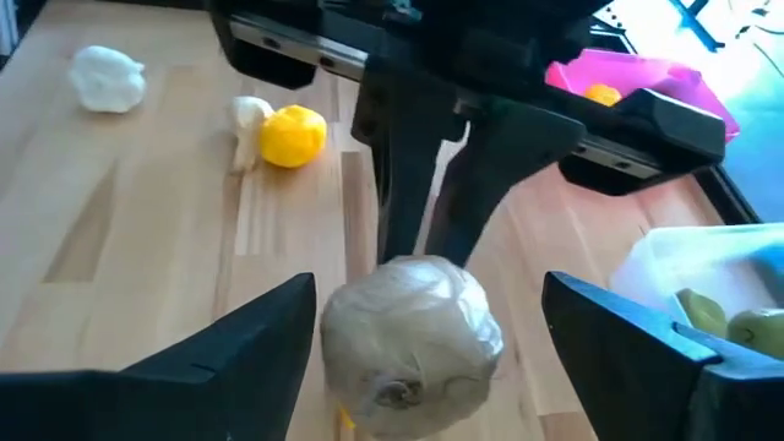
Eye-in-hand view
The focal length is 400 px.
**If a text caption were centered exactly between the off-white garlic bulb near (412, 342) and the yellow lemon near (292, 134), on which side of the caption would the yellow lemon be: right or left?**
left

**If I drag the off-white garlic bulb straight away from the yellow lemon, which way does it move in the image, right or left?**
right

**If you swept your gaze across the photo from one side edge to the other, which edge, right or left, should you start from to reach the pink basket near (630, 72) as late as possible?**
left

